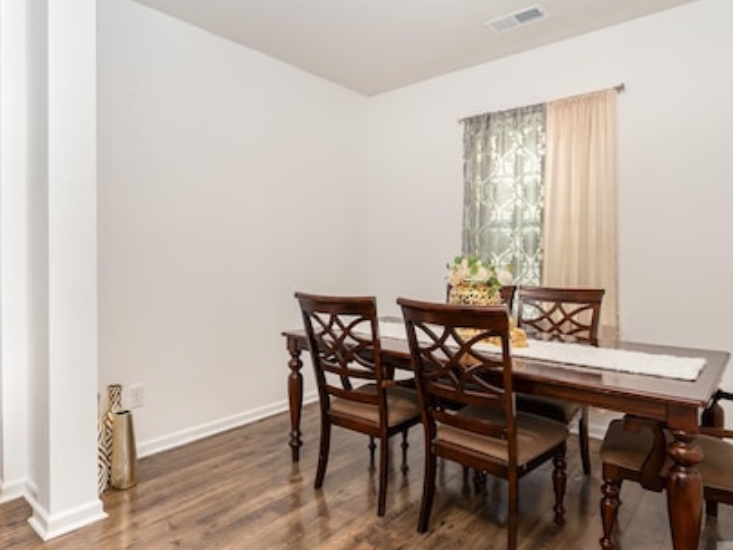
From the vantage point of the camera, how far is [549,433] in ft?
6.87

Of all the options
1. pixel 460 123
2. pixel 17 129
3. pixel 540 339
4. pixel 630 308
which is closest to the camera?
pixel 17 129

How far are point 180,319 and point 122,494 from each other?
105cm

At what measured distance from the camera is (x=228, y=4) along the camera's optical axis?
2779mm

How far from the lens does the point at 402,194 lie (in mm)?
4266

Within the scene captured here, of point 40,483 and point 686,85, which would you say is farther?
point 686,85

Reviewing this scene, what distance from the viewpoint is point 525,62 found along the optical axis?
11.8 feet

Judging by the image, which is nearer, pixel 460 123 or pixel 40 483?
pixel 40 483

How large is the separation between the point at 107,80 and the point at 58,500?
213cm

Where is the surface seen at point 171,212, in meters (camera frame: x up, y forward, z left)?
(0.39, 2.92, 1.22)

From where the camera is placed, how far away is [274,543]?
1.98m

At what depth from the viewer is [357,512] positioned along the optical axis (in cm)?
225

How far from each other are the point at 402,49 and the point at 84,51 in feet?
7.16

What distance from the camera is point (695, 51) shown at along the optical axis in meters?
2.98

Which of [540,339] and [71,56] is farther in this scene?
[540,339]

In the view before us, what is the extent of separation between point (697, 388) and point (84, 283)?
2367 millimetres

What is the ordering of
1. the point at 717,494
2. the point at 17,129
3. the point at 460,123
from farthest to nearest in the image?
the point at 460,123 → the point at 17,129 → the point at 717,494

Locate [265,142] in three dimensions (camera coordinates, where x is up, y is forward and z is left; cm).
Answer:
(98, 353, 76)

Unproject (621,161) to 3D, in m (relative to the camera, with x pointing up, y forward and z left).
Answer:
(0.71, 3.22, -1.58)

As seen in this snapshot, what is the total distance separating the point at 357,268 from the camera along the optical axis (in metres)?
4.41

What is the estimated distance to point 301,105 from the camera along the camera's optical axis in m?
3.83

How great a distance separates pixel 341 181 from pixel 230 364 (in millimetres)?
1836

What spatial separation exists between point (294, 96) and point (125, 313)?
2.09 metres
